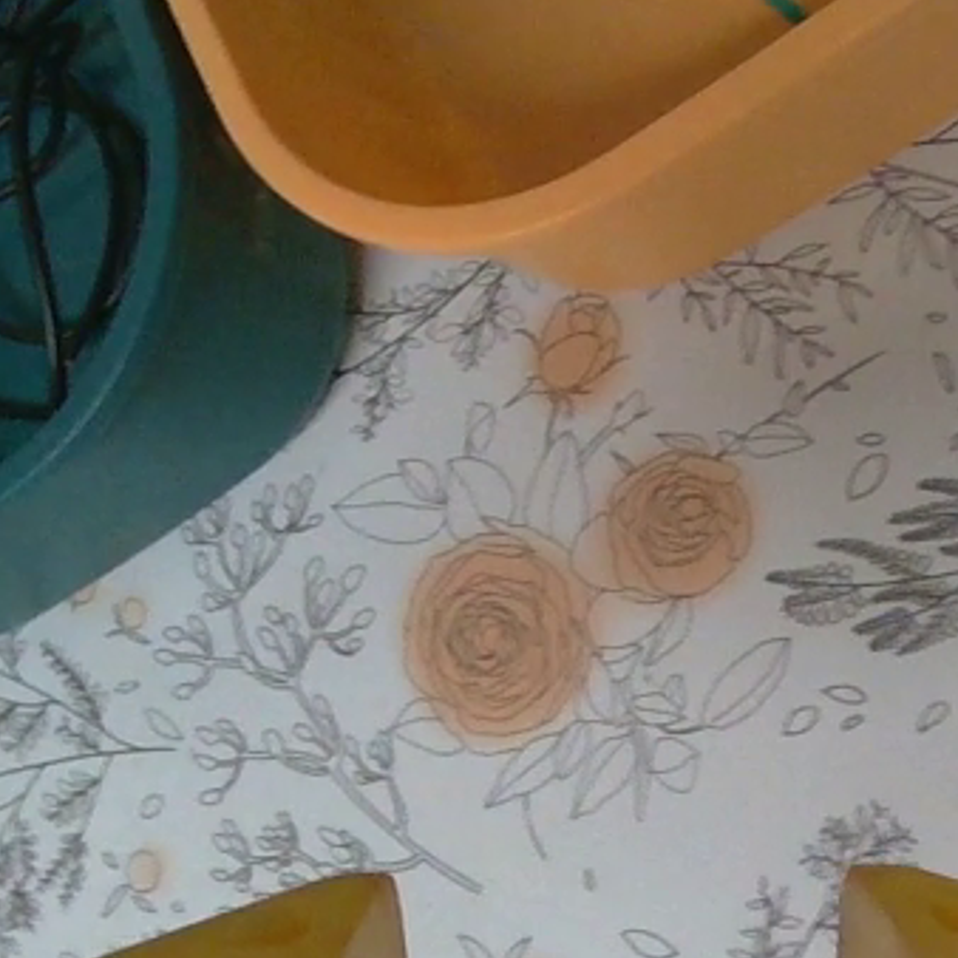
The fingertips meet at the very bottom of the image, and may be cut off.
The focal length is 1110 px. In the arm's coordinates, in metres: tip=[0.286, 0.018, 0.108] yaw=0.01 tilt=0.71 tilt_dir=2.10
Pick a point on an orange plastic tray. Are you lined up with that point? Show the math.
Orange plastic tray: pixel (466, 49)
Spot straight below the gripper: (847, 807)
Error right in the picture ≈ -0.067 m
Error up in the picture ≈ 0.146 m
Picture right, in the arm's axes = (cos(yaw), sin(yaw)) = (cos(0.01), sin(0.01)) = (1.000, 0.010)
Picture up, in the arm's axes = (-sin(yaw), cos(yaw)) = (-0.010, 1.000)
Move = error right · picture right + error up · picture up = -0.067 · (1.000, 0.010) + 0.146 · (-0.010, 1.000) = (-0.068, 0.145) m
Target = tip + move = (0.286, 0.018) + (-0.068, 0.145) = (0.218, 0.163) m
Distance to move = √((-0.068)² + 0.145²) = 0.160 m
Lined up (within 0.02 m)? 0.160 ≥ 0.02, so no
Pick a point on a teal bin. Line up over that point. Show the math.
Teal bin: pixel (208, 369)
Spot straight below the gripper: (847, 807)
Error right in the picture ≈ -0.095 m
Error up in the picture ≈ 0.074 m
Picture right, in the arm's axes = (cos(yaw), sin(yaw)) = (cos(0.01), sin(0.01)) = (1.000, 0.010)
Picture up, in the arm's axes = (-sin(yaw), cos(yaw)) = (-0.010, 1.000)
Move = error right · picture right + error up · picture up = -0.095 · (1.000, 0.010) + 0.074 · (-0.010, 1.000) = (-0.096, 0.073) m
Target = tip + move = (0.286, 0.018) + (-0.096, 0.073) = (0.190, 0.091) m
Distance to move = √((-0.096)² + 0.073²) = 0.121 m
Lined up to begin with (within 0.02 m)? 0.121 ≥ 0.02, so no
